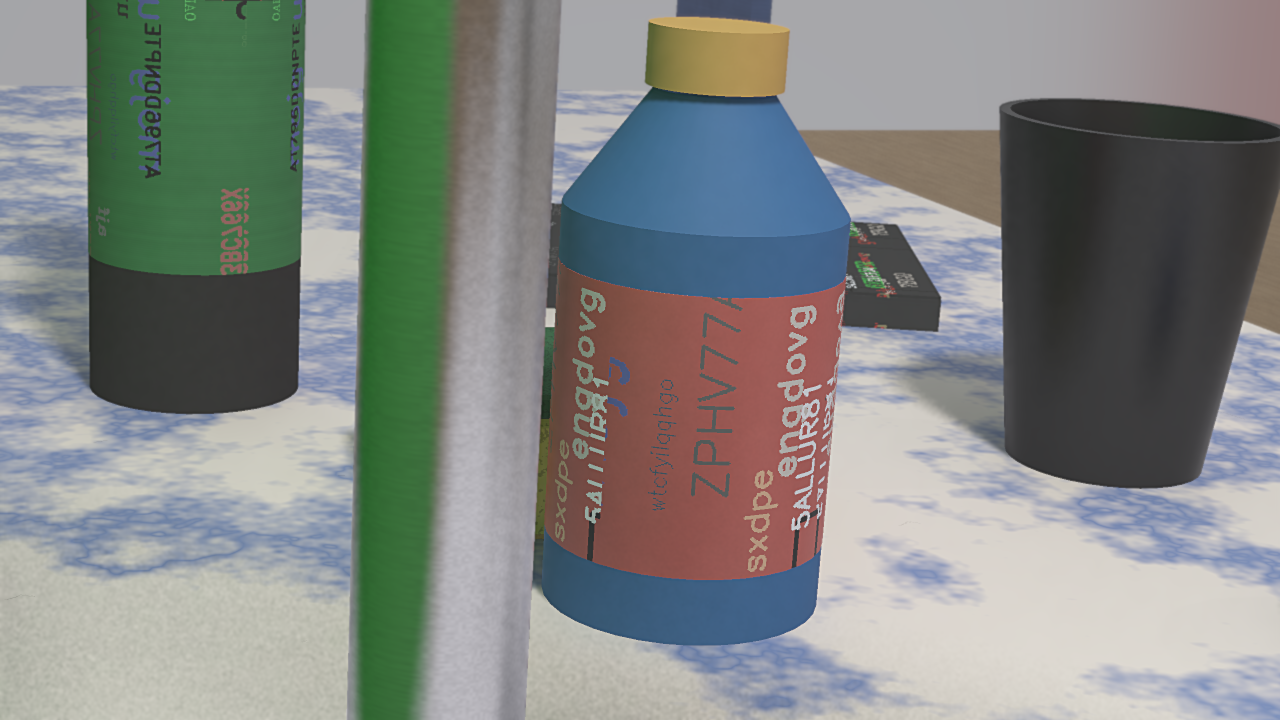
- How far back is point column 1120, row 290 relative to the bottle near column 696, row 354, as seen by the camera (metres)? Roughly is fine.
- 0.12 meters
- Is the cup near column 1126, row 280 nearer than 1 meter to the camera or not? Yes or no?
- Yes
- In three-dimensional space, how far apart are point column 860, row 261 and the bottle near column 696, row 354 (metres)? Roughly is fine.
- 0.36 meters
